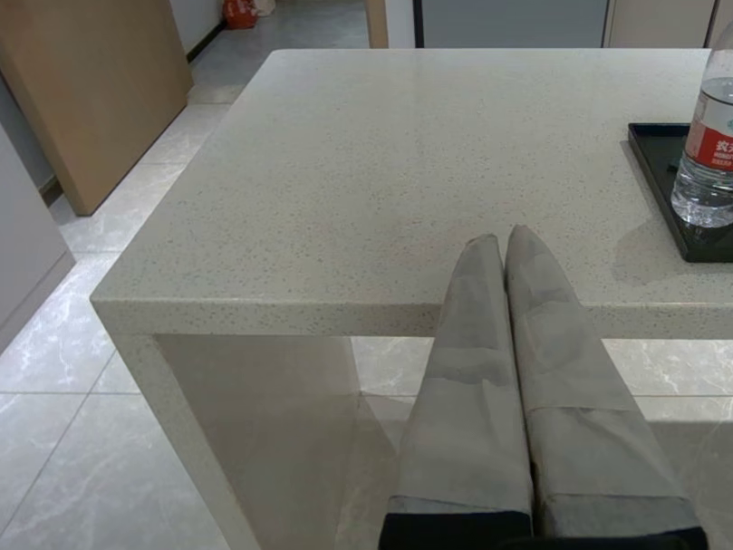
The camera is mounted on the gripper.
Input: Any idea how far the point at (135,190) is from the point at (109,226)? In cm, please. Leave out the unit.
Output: 27.4
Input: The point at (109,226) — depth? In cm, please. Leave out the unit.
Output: 223.2
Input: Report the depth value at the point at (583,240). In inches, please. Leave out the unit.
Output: 20.4
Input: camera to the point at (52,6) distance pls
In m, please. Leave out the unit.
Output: 2.130
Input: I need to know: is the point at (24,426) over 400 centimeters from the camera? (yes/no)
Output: No
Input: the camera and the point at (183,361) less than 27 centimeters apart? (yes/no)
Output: No
